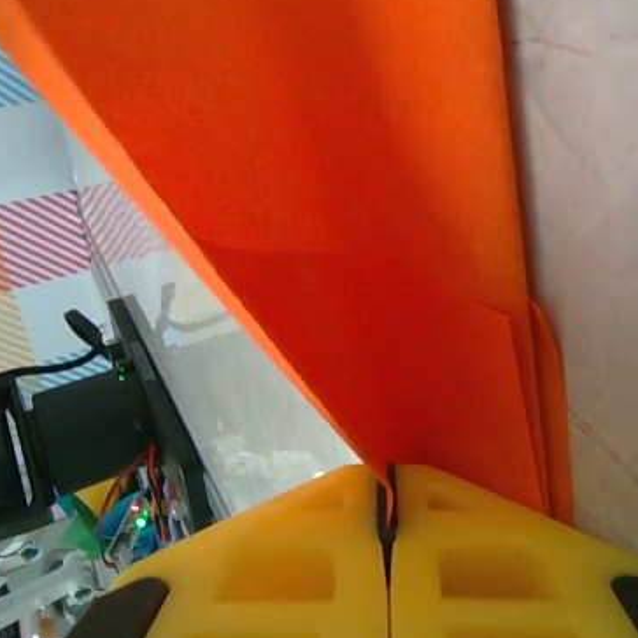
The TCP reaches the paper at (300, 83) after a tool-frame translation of 0.9 cm left, 5.6 cm up and 0.2 cm forward.
